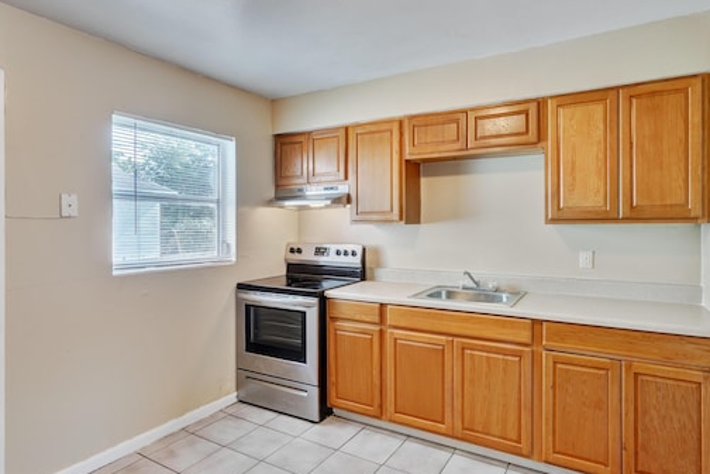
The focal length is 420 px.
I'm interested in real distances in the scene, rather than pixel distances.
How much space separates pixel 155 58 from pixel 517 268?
2.76 m

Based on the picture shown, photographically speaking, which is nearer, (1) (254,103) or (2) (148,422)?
(2) (148,422)

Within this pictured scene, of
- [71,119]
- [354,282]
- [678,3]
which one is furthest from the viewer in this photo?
[354,282]

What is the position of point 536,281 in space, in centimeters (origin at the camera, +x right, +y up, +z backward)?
(121, -29, -274)

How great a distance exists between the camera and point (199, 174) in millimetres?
3126

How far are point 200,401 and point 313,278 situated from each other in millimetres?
1202

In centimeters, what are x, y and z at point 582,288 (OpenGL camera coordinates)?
(144, -32, -259)

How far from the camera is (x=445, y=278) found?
10.2 feet

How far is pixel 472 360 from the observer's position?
2.44 m

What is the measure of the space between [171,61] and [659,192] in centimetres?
302

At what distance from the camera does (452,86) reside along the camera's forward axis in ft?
8.94

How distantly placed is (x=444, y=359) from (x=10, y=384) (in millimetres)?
2237

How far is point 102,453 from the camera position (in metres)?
2.50

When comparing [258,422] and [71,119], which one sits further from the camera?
[258,422]

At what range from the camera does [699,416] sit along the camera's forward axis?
1.87 m

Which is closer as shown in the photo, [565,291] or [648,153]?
[648,153]

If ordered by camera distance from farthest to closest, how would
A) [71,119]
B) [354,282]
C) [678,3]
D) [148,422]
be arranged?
1. [354,282]
2. [148,422]
3. [71,119]
4. [678,3]

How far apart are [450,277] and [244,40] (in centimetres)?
209

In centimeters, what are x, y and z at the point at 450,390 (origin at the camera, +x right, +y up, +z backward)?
(58, -91, -253)

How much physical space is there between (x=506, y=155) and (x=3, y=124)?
9.26ft

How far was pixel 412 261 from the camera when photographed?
3273 millimetres

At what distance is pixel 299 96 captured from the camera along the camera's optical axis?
345 centimetres

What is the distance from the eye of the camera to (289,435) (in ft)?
9.21
